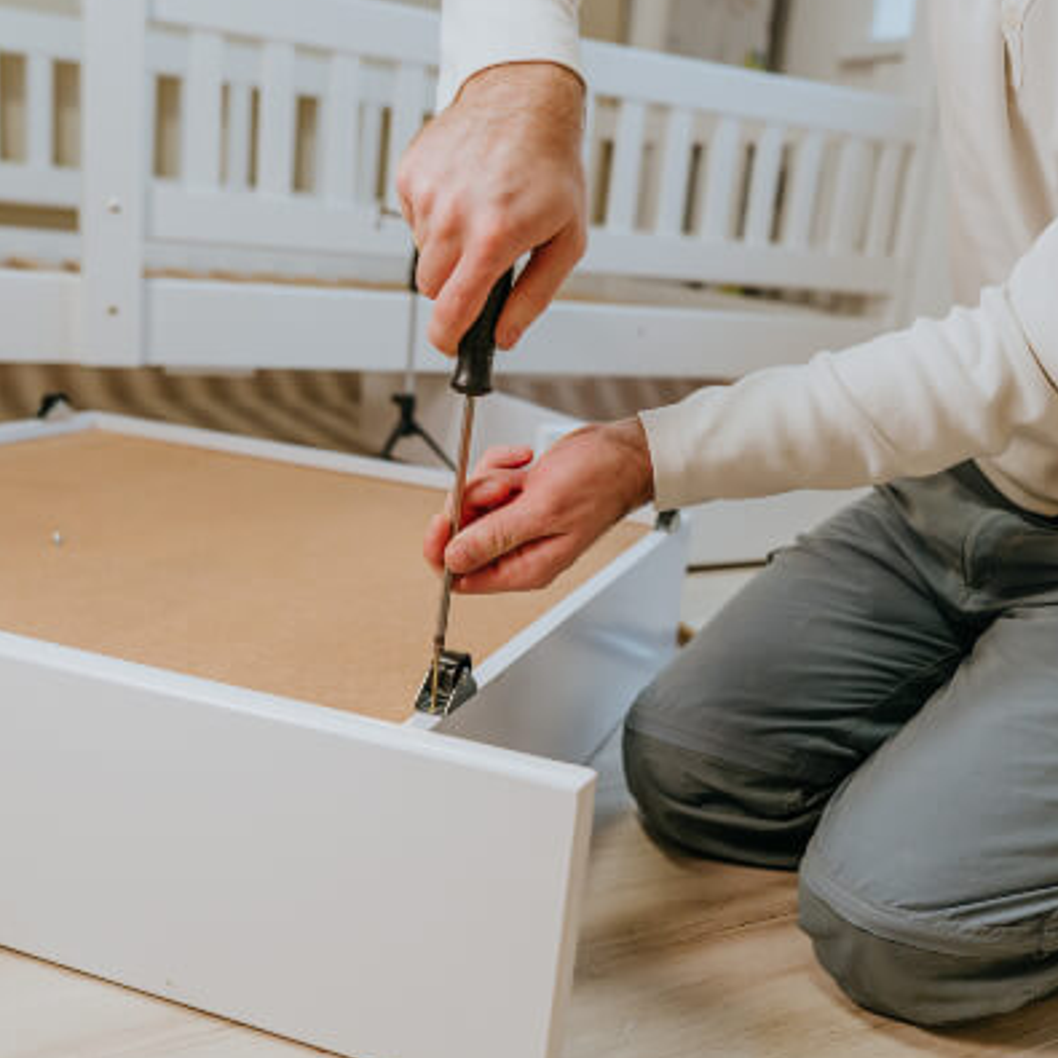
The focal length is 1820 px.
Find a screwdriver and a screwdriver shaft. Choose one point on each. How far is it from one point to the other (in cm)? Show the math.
Screwdriver: at (470, 392), depth ≈ 87.8 cm
Screwdriver shaft: at (454, 531), depth ≈ 93.4 cm
Offset in the image plane ≈ 6.7 cm
Depth offset = 93.4 − 87.8 = 5.6 cm
Straight-line distance = √(offset in the image plane² + depth offset²) = √(6.7² + 5.6²) = 8.7 cm
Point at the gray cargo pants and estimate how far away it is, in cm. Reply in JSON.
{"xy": [1035, 732], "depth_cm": 105.6}
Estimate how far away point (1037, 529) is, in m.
1.16
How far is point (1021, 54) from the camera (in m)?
1.07
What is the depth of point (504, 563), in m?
0.94
